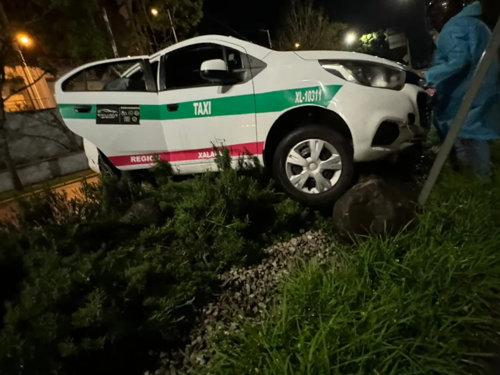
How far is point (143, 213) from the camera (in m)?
3.240
